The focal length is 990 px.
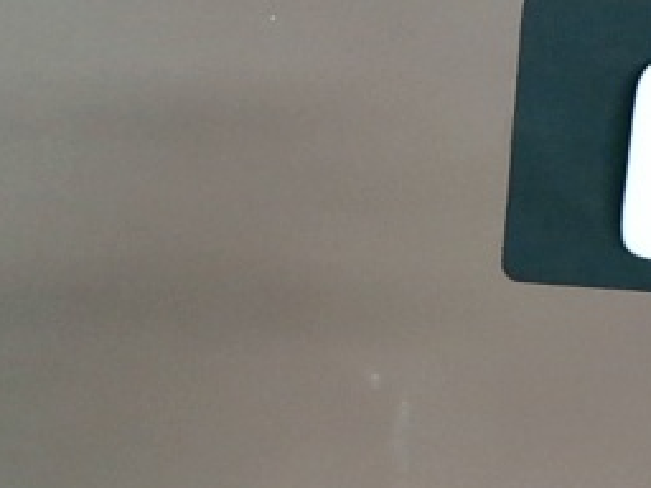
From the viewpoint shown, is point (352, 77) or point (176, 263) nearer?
point (352, 77)

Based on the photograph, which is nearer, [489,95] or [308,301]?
[489,95]

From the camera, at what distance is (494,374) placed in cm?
57.6

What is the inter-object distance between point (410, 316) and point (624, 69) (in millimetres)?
184

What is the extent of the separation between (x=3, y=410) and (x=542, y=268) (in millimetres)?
340

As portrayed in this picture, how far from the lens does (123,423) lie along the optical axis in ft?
2.039

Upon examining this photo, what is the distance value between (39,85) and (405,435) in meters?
0.290

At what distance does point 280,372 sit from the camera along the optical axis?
596mm

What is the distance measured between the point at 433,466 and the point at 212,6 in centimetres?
29.8

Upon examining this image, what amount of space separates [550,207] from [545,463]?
16.2cm

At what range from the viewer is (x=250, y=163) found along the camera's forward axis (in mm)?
559

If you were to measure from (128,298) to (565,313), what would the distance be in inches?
10.05

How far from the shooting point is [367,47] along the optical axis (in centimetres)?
52.9

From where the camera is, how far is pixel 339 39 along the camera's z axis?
1.740 ft

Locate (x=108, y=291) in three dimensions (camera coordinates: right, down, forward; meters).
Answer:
(-0.125, 0.028, 0.596)

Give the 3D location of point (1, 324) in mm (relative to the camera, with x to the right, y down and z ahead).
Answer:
(-190, 48, 613)

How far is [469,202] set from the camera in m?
0.547

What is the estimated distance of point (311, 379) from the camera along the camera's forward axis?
0.595 metres

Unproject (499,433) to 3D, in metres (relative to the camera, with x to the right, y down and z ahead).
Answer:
(0.106, 0.115, 0.587)

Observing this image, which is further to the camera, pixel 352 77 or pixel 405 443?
pixel 405 443

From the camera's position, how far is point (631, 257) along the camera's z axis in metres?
0.542
